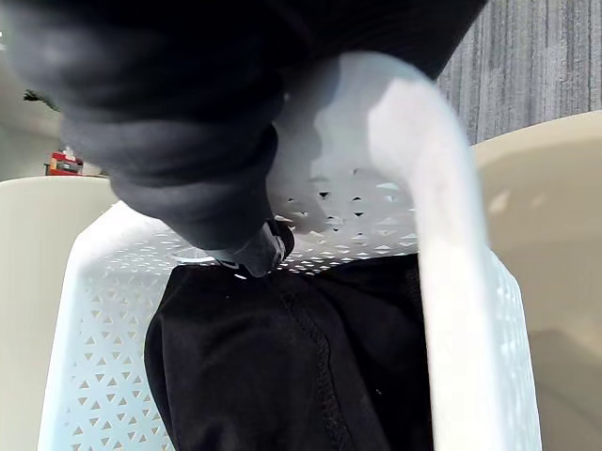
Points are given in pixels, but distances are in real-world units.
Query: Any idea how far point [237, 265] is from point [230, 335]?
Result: about 0.063m
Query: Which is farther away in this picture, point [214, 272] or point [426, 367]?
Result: point [214, 272]
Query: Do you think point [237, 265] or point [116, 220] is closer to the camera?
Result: point [237, 265]
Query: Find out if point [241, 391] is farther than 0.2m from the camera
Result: no
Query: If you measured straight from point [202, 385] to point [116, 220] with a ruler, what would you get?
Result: about 0.093m
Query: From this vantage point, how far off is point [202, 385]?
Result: about 0.143m
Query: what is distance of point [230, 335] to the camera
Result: about 0.148m
